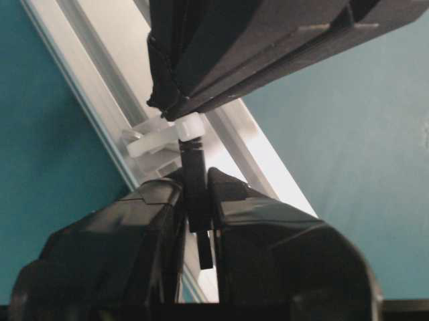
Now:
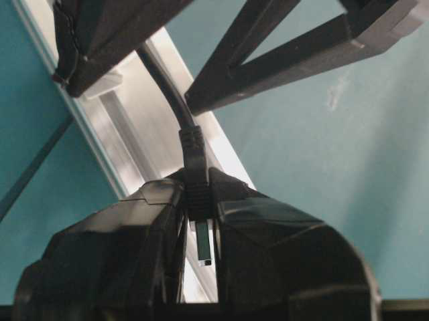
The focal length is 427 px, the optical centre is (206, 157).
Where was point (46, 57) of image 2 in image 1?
[94, 123]
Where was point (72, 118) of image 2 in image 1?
[127, 189]
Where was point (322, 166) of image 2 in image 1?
[421, 217]
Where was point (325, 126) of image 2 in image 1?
[421, 168]
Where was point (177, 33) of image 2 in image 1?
hidden
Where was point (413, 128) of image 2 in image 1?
out of view
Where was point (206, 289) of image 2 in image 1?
out of view
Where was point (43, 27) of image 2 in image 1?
[88, 92]
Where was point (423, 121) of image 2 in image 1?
out of view
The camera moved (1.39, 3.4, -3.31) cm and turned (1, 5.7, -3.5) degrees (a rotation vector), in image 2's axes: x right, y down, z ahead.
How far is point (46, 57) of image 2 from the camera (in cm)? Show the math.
Same point in image 1: (94, 123)
Lens distortion: small
Without the rotation = (94, 123) rotated by (-1, -5.7, 3.5) degrees = (50, 121)
Shift in y = 121 - 57 = 64 px
Pixels from centre = 121 - 157 = -36 px
Depth = (focal length * move down - pixels from centre * move ahead) / shift = (427 * 3.4 - (-36) * (-3.31)) / 64 = (1451.8 - 119.16) / 64 = 1332.64 / 64 = 20.8 cm
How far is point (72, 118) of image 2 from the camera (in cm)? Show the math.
Same point in image 1: (127, 189)
Lens distortion: small
Without the rotation = (127, 189) rotated by (-1, -5.7, 3.5) degrees = (80, 191)
Shift in y = 191 - 118 = 73 px
Pixels from centre = 191 - 157 = 34 px
Depth = (focal length * move down - pixels from centre * move ahead) / shift = (427 * 3.4 - 34 * (-3.31)) / 73 = (1451.8 - (-112.54)) / 73 = 1564.34 / 73 = 21.4 cm
